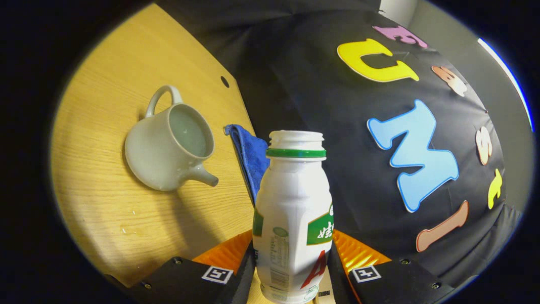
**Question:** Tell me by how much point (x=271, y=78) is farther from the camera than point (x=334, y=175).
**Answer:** 12.7 centimetres

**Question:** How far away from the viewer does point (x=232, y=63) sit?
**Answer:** 62.8 centimetres

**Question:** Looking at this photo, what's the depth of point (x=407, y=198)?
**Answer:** 33.4 centimetres

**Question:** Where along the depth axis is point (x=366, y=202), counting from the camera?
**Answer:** 37.9 centimetres

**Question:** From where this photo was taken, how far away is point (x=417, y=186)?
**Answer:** 32.6 centimetres

